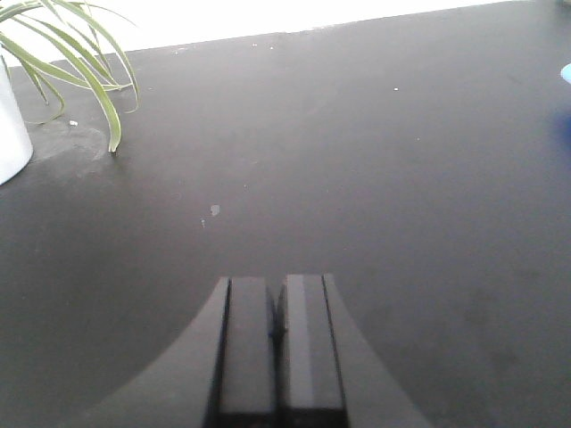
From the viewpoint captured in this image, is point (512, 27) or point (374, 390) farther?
point (512, 27)

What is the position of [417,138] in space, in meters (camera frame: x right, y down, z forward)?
(0.137, -0.054, 0.423)

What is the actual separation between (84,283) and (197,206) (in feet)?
0.356

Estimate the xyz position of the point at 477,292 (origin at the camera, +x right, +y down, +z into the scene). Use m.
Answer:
(0.124, 0.060, 0.271)

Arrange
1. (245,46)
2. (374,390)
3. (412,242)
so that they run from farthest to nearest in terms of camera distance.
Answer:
(245,46), (412,242), (374,390)

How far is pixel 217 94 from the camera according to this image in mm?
579

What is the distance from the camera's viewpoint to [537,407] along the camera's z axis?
0.700 ft

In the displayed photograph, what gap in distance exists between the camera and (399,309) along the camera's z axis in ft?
0.883

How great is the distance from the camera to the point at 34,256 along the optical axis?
1.181ft

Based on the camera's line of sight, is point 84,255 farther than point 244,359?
Yes

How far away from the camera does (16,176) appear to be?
18.59 inches

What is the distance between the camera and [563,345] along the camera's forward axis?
0.237 meters

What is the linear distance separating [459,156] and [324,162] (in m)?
0.118

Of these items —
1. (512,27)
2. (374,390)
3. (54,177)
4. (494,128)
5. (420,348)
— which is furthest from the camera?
(512,27)

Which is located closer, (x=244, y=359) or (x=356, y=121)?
(x=244, y=359)

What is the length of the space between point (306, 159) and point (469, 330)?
219 mm

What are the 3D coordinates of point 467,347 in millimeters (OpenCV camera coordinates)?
(105, 84, 243)

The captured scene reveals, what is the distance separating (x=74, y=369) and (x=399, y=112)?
14.85 inches

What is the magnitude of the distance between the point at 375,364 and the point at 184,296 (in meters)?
0.238

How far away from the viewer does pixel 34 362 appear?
10.78 inches

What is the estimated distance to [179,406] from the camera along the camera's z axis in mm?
69

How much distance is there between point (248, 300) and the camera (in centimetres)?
10.5

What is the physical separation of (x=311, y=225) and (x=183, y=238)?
4.06 inches
